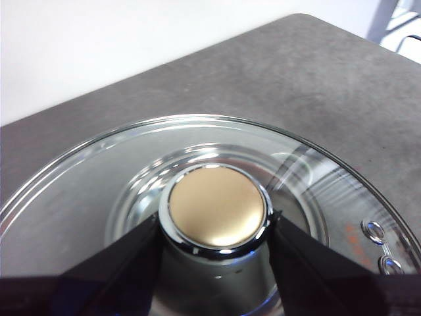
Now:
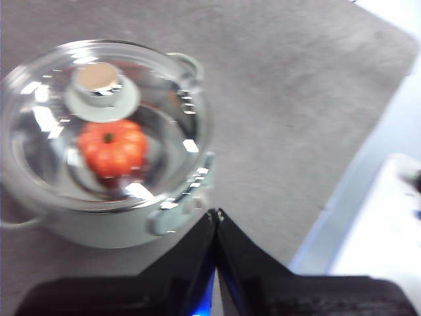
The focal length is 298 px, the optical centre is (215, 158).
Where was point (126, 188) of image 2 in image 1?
hidden
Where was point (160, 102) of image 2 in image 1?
hidden
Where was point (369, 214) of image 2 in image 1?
out of view
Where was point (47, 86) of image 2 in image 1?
[167, 180]
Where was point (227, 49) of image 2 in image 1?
[331, 138]
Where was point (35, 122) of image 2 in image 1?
hidden
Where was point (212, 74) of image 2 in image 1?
hidden
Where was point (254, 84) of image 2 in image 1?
hidden
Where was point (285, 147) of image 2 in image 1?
hidden
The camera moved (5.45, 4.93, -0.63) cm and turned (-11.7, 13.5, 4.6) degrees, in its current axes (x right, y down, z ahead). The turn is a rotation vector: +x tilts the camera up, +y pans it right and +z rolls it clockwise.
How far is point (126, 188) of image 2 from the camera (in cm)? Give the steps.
Match in image 1: hidden, so can't triangulate
Depth: about 38.8 cm
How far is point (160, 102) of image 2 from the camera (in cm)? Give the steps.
Match in image 1: hidden, so can't triangulate
Depth: about 44.1 cm
